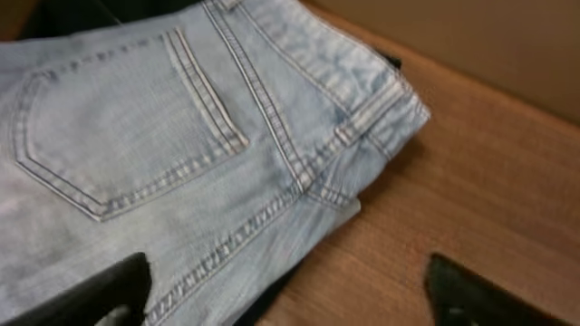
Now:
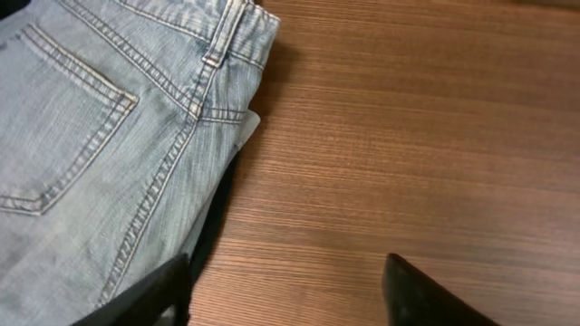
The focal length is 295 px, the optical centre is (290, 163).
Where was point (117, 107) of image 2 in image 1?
[225, 144]
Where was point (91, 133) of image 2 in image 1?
[186, 159]
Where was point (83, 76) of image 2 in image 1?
[206, 100]
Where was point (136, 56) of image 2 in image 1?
[264, 98]
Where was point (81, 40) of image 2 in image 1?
[217, 62]
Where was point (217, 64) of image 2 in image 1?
[349, 142]
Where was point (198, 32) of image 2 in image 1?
[342, 100]
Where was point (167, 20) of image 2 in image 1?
[312, 75]
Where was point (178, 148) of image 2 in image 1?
[269, 215]
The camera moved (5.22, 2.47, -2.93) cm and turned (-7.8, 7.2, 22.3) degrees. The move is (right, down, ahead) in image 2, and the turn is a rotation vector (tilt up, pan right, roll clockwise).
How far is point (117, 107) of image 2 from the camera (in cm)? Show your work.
In image 1: (225, 144)
Lens distortion: small
Corrected for the turn = (225, 144) rotated by (7.8, -7.2, -22.3) degrees = (174, 138)
Parallax in x = 174 - 117 = 57 px
Pixels from centre = 174 - 290 = -116 px
Depth = (focal length * move right - pixels from centre * move ahead) / parallax = (295 * 5.22 - (-116) * (-2.93)) / 57 = (1539.9 - 339.88) / 57 = 1200.02 / 57 = 21.1 cm
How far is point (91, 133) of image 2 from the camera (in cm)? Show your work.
In image 1: (186, 159)
Lens distortion: small
Corrected for the turn = (186, 159) rotated by (7.8, -7.2, -22.3) degrees = (142, 168)
Parallax in x = 142 - 91 = 51 px
Pixels from centre = 142 - 290 = -148 px
Depth = (focal length * move right - pixels from centre * move ahead) / parallax = (295 * 5.22 - (-148) * (-2.93)) / 51 = (1539.9 - 433.64) / 51 = 1106.26 / 51 = 21.7 cm
